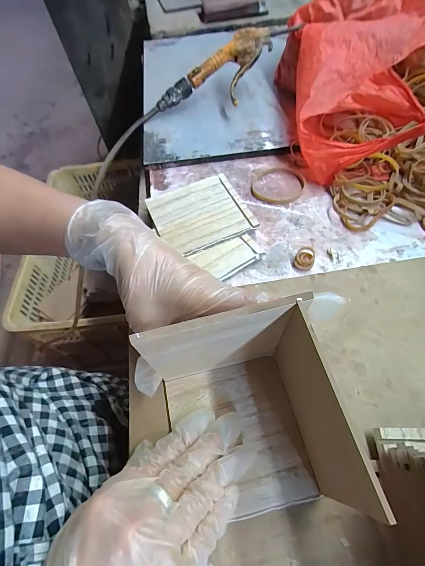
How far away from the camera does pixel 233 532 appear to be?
0.665 feet

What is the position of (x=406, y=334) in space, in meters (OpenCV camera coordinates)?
(0.178, 0.048, 0.269)

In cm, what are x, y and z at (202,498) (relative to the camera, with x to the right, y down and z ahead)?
(-0.6, 13.5, 18.3)

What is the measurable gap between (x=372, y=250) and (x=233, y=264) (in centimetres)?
15.3

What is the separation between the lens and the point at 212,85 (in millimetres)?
467

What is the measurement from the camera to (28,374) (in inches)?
12.09

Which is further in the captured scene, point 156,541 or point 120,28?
point 120,28

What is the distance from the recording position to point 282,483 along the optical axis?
213 millimetres

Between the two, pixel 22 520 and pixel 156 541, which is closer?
pixel 156 541

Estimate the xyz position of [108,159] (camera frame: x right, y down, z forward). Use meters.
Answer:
(-0.167, -0.199, 0.470)

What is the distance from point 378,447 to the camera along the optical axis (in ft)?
0.71

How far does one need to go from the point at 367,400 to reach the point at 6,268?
137.7 centimetres

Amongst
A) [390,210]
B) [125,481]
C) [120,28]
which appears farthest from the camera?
[120,28]

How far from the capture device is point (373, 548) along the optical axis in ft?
0.64

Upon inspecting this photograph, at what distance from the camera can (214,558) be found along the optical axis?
0.644 ft

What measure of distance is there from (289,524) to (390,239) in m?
0.29

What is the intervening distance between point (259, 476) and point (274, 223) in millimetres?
253

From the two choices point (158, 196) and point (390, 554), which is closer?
point (390, 554)

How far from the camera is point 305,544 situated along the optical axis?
0.20 m

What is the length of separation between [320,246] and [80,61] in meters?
1.05

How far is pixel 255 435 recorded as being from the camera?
0.23 metres

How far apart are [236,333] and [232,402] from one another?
81 millimetres

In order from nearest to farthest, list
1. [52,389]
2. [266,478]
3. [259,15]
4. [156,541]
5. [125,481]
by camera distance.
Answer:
1. [156,541]
2. [125,481]
3. [266,478]
4. [52,389]
5. [259,15]
